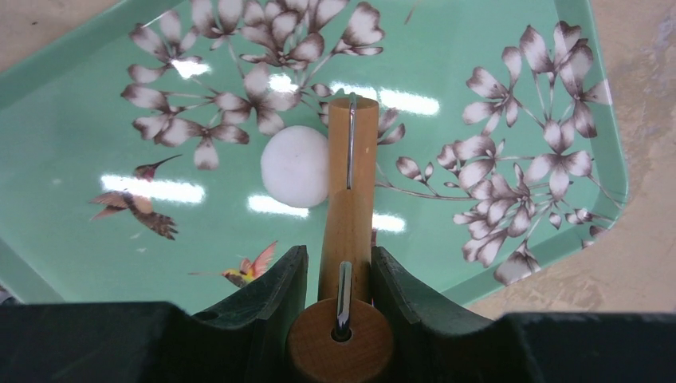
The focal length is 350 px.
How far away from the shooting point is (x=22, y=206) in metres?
0.24

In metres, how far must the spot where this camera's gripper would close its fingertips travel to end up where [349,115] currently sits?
0.09

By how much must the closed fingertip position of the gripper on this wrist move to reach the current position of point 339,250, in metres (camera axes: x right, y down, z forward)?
(0.000, -0.002, 0.004)

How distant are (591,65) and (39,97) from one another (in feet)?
1.22

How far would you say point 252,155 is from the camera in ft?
0.81

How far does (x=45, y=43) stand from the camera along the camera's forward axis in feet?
0.70

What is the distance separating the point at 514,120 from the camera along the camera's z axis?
0.26 meters

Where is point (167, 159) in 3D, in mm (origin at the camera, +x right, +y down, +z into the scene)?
(-124, -26, 242)

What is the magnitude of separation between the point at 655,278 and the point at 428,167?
0.856 feet

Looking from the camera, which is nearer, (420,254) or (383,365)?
(383,365)

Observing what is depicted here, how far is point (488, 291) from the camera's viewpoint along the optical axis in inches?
11.36

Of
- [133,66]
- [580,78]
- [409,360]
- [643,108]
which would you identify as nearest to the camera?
[409,360]

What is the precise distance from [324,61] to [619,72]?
220 mm

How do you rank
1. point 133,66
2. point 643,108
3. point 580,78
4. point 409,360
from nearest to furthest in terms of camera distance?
point 409,360 < point 133,66 < point 580,78 < point 643,108

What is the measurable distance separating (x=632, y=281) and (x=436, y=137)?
0.25m

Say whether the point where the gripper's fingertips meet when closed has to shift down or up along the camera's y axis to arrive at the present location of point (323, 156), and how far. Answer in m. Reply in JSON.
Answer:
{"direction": "up", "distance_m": 0.052}

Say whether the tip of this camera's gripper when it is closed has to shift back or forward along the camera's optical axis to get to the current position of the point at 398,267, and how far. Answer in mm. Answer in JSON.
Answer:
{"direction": "back", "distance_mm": 34}

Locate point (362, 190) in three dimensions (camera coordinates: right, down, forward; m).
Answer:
(0.011, -0.003, 0.207)

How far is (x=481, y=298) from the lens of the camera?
290mm

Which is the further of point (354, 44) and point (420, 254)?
point (420, 254)

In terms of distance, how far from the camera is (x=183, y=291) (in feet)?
0.92

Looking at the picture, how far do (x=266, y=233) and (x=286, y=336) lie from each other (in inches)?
6.95

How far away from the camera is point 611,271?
31.7 centimetres

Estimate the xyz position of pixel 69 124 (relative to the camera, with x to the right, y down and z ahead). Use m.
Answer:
(-0.184, -0.048, 0.229)

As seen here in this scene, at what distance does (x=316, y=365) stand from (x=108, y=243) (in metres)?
0.24

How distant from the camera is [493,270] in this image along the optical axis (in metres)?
0.30

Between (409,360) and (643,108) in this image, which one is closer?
(409,360)
